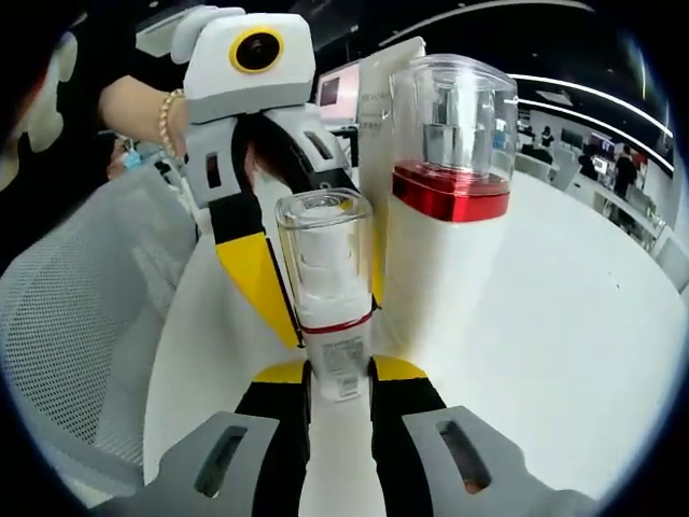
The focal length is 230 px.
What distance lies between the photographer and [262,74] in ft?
0.283

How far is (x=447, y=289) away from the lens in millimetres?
73

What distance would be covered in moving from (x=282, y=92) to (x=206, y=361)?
20.2cm

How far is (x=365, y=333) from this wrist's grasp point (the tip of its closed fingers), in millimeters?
46

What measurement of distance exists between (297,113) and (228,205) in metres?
0.076

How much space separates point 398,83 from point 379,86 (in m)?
0.023

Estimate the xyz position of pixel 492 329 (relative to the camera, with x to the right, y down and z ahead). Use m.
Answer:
(0.130, 0.059, 0.159)

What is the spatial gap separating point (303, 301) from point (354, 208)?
0.038 m

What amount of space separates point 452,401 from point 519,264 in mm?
208

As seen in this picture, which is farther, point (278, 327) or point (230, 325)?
point (230, 325)

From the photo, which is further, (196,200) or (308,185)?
(308,185)

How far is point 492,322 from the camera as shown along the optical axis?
164 millimetres

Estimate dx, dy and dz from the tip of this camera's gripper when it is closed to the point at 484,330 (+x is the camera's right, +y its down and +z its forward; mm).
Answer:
(111, 4, 32)

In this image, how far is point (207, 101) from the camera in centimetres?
8.3

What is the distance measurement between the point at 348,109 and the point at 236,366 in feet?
2.567

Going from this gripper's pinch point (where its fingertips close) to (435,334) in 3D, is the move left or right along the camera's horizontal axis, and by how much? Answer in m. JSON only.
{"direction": "right", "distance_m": 0.029}

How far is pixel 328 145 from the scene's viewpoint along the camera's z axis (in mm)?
115

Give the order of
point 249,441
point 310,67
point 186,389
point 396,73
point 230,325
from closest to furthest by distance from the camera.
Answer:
point 249,441 < point 396,73 < point 310,67 < point 186,389 < point 230,325

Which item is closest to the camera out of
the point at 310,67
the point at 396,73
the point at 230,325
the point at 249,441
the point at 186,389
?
the point at 249,441

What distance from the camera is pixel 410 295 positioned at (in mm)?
84

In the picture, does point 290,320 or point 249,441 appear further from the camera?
point 290,320

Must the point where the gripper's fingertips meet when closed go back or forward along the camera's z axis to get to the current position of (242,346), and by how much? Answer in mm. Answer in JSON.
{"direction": "forward", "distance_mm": 38}

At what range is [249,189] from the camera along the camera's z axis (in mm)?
93

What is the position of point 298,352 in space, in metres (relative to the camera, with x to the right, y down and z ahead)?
(-0.032, 0.070, 0.161)

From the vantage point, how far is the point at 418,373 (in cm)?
8.6

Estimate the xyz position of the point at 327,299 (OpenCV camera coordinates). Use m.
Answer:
(-0.005, 0.014, 0.080)

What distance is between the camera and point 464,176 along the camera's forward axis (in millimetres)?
58
